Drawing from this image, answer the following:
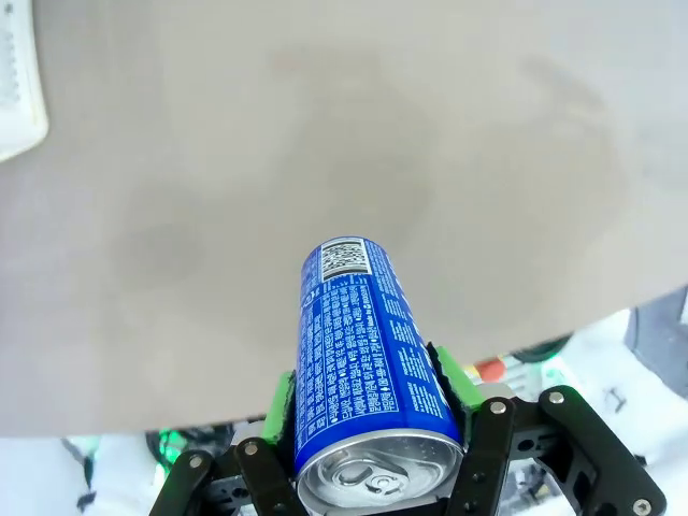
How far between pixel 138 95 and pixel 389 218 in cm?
23.2

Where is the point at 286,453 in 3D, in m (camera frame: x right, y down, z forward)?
(-0.018, 0.058, 0.110)

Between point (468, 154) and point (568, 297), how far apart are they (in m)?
0.221

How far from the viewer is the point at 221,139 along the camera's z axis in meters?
0.281

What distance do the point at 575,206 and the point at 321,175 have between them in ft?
0.856

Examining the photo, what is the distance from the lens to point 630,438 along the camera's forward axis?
42.3cm

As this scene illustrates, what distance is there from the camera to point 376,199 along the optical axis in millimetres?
320

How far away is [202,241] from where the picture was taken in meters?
0.314

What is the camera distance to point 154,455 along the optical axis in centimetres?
52.3

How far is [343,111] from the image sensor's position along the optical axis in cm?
28.5

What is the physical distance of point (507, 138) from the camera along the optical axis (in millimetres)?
312

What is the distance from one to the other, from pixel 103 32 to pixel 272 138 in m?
0.170

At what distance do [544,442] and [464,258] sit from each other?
269mm

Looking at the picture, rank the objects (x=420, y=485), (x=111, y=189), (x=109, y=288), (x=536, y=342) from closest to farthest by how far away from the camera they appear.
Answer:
(x=420, y=485), (x=111, y=189), (x=109, y=288), (x=536, y=342)

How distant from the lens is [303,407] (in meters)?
0.118

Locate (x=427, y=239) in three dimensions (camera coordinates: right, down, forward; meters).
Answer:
(0.074, -0.023, 0.343)

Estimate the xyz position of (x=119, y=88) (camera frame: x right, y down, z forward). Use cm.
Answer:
(-17.6, -13.9, 24.8)

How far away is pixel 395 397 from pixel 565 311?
39.1 cm

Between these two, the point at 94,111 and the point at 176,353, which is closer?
the point at 94,111

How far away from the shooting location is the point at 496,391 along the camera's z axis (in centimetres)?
12.2

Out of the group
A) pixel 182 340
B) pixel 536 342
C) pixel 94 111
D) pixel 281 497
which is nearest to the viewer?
pixel 281 497

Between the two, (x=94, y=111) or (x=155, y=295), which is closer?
(x=94, y=111)

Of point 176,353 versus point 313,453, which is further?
point 176,353
